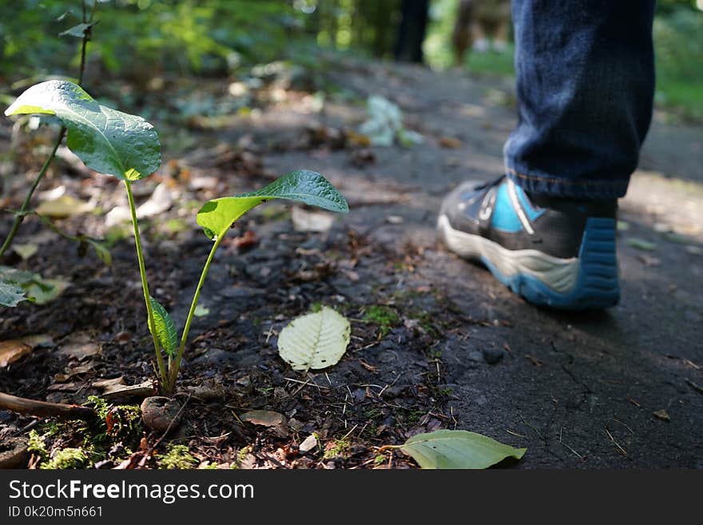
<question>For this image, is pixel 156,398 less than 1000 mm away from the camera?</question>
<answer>Yes</answer>
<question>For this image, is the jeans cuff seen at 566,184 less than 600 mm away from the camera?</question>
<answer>No</answer>
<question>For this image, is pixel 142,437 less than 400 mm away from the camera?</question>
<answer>No</answer>
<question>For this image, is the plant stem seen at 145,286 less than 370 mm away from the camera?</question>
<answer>No</answer>
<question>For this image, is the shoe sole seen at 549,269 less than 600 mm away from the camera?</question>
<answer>No</answer>
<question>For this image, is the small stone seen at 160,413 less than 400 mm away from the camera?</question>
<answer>No</answer>
